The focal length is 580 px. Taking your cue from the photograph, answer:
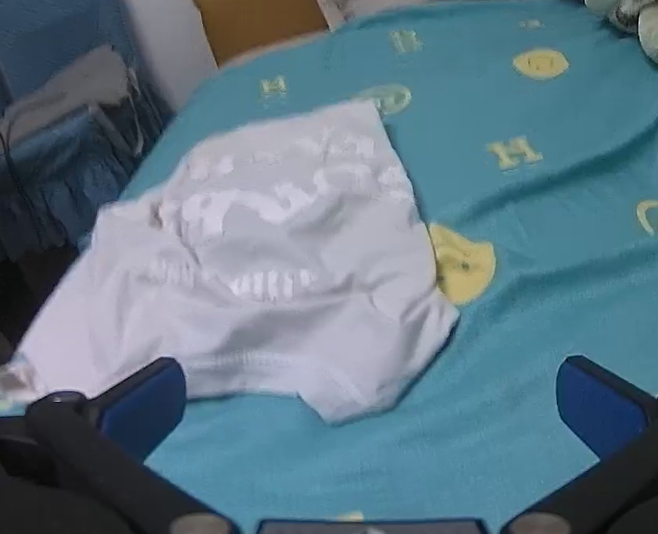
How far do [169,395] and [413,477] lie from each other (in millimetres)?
187

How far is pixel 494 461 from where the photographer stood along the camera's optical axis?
26.5 cm

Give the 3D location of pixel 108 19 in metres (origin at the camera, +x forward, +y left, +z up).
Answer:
(1.162, 0.509, 0.547)

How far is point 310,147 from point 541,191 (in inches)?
7.64

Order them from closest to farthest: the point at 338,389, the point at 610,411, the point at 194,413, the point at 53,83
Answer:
1. the point at 610,411
2. the point at 338,389
3. the point at 194,413
4. the point at 53,83

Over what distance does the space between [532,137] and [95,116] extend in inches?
30.34

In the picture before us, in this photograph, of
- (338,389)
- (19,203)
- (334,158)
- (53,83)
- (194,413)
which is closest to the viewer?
(338,389)

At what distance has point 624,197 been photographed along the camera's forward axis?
1.324 ft

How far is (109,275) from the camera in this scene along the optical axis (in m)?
0.416

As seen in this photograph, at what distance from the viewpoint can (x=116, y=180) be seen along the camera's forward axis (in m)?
1.006

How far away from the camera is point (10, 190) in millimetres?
969

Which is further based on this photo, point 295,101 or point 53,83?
point 53,83

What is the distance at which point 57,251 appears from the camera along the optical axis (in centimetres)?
110.3

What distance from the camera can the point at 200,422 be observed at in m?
0.344

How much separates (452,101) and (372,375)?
0.387 meters

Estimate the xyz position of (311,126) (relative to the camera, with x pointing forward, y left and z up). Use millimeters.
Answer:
(522, 17, 129)

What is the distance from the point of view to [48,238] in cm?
103.9

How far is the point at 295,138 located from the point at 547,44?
0.383 m

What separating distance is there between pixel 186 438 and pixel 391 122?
388mm

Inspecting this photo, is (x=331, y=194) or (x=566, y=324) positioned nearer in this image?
(x=566, y=324)

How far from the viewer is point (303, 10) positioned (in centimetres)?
98.6

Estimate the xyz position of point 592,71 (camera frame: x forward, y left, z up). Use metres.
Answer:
(0.573, -0.292, 0.216)

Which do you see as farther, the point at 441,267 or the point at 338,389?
the point at 441,267
